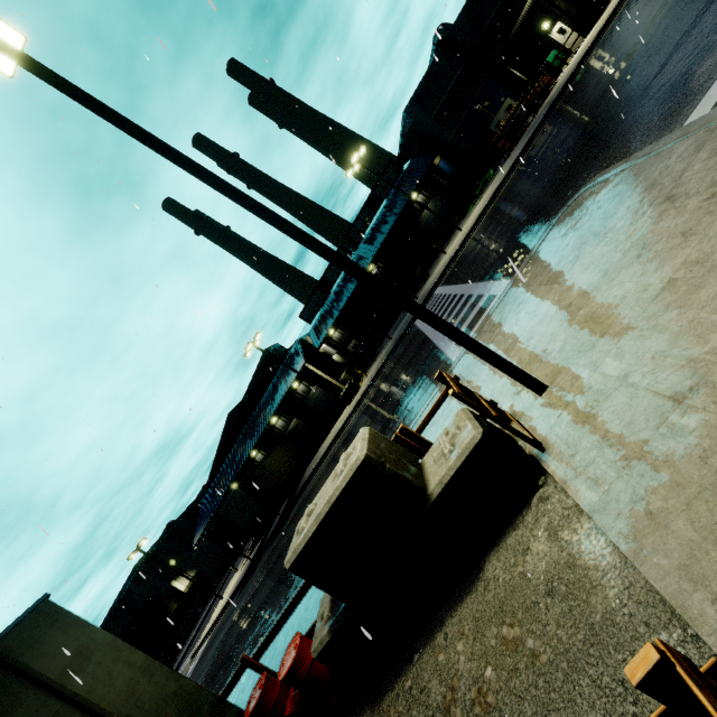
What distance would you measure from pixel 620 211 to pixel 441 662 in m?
7.06

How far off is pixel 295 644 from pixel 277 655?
5.13 meters

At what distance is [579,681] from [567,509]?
141 centimetres

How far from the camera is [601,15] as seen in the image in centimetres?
2444

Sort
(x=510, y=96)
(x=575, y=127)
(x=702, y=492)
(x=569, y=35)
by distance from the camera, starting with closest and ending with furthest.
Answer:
(x=702, y=492), (x=575, y=127), (x=569, y=35), (x=510, y=96)

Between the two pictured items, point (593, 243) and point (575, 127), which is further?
point (575, 127)

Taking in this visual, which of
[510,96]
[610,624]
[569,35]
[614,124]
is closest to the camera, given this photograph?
[610,624]

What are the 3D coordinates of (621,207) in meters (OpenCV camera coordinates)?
(4.39, -2.52, 5.99)

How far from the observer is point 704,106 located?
596cm

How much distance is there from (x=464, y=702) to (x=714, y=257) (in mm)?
5032

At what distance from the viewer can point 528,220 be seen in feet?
40.2

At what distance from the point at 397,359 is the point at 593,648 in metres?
19.5

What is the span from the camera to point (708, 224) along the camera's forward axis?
154 inches

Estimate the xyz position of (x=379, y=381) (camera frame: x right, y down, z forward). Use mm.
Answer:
(1374, 1522, 23766)

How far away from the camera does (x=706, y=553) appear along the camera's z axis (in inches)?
89.7

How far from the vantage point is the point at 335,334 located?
1785 inches

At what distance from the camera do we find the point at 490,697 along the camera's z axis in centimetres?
325

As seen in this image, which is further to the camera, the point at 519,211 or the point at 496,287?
the point at 519,211

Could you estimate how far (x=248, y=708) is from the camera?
19.0 ft

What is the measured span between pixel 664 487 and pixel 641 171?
5848 millimetres

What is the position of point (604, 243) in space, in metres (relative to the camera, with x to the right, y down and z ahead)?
(3.99, -1.86, 5.82)

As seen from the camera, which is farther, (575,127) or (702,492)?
(575,127)

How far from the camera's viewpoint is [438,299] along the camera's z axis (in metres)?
20.5
